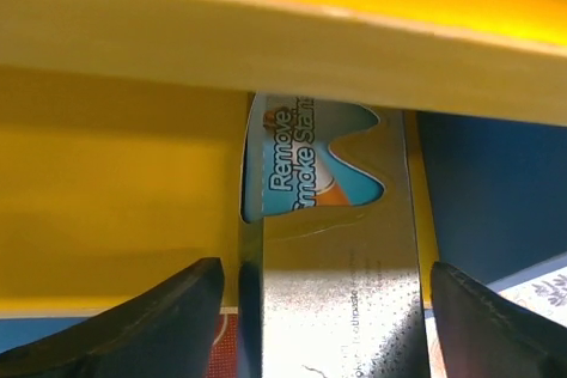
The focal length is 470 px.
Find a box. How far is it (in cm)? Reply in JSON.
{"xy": [334, 357], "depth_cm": 11.1}
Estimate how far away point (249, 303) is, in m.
0.120
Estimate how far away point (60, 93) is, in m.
0.166
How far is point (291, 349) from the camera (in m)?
0.109
